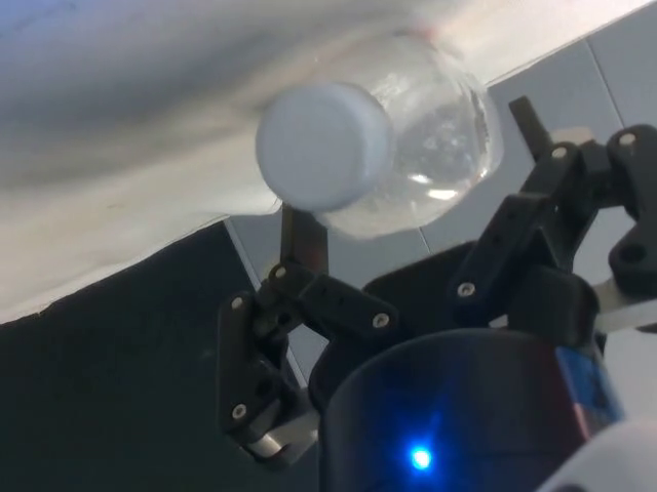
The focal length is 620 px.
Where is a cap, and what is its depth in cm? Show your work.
Position in the image: (324, 145)
Edge pixels: (256, 147), (390, 147)
Apparent size = 390 - 256 = 134 px
Actual size ~ 3.3 cm
Distance from the camera = focal length * actual size / apparent size = 620 * 3.3 / 134 = 15.3 cm
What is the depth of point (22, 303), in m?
0.609
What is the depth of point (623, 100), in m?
1.047
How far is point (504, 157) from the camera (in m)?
1.135
